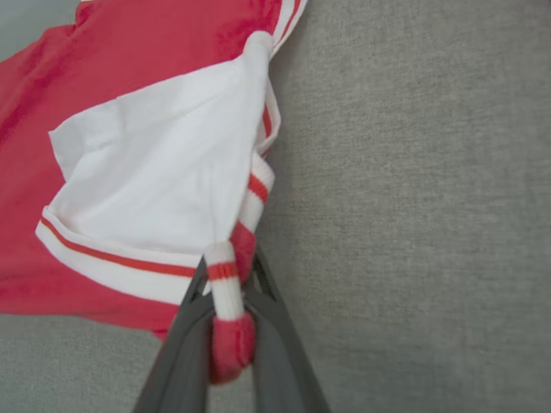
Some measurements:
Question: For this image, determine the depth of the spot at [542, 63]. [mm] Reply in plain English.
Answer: Roughly 120 millimeters.

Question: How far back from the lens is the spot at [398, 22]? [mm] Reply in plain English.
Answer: I'd estimate 148 millimeters.

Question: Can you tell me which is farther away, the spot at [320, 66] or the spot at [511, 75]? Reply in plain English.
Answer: The spot at [320, 66] is farther.

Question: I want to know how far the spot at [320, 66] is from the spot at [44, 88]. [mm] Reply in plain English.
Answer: approx 229 millimeters

